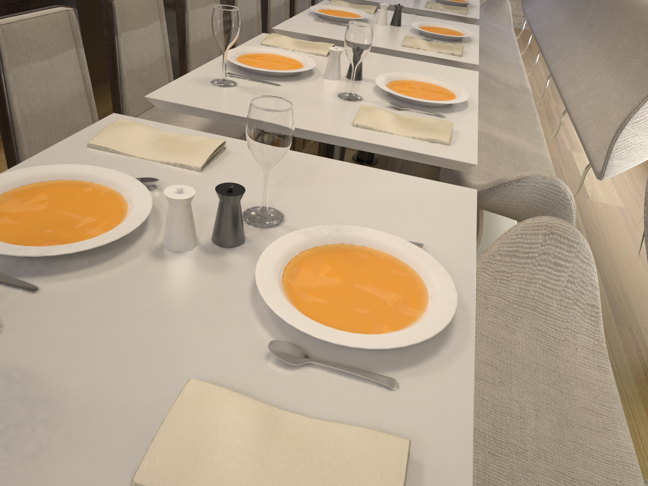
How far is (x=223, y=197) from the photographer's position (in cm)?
93

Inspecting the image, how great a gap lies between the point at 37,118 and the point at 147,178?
791mm

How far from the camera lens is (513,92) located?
3.28m

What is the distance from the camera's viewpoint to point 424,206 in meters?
1.20

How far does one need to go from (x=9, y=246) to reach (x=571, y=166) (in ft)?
11.3

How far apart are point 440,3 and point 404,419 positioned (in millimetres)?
3587

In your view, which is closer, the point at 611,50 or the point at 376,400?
the point at 376,400

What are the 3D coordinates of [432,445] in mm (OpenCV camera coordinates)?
(129, 270, 668)

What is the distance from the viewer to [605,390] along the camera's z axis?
1.24 meters

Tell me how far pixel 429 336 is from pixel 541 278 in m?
0.69

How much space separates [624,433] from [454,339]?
0.58 metres

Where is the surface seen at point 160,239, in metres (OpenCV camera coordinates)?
(-0.28, 0.03, 0.97)

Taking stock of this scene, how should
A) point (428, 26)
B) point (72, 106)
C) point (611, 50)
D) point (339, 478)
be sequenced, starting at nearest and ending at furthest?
1. point (339, 478)
2. point (72, 106)
3. point (611, 50)
4. point (428, 26)

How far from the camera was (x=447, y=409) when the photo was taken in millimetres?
720

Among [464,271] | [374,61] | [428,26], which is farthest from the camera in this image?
[428,26]

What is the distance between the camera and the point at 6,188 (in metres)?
1.02

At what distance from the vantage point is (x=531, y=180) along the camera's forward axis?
163cm

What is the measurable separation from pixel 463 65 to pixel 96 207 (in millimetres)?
1870

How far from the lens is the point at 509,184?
1.67 m

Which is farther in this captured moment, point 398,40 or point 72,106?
point 398,40

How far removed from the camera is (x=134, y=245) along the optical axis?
951mm

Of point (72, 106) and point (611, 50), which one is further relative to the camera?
point (611, 50)

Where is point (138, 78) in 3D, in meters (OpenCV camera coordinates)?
(-0.73, -0.56, 2.21)
